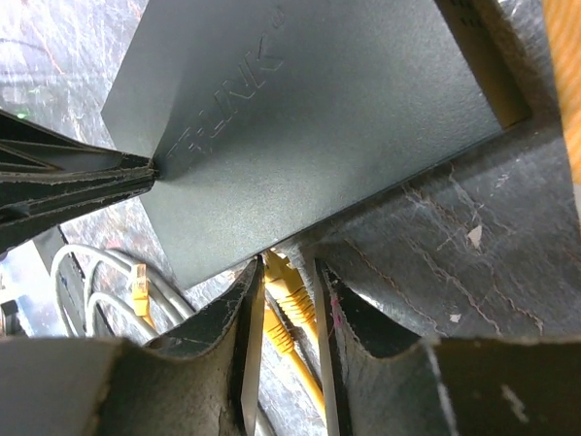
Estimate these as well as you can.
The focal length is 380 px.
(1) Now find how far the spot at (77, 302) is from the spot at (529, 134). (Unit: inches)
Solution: roughly 18.6 inches
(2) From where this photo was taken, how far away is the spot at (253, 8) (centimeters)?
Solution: roughly 10.5 centimeters
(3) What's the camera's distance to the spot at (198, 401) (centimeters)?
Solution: roughly 5.4 centimeters
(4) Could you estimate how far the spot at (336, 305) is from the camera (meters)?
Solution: roughly 0.098 meters
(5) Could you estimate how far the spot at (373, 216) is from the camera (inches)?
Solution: roughly 5.1 inches
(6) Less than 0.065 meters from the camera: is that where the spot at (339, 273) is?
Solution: nope
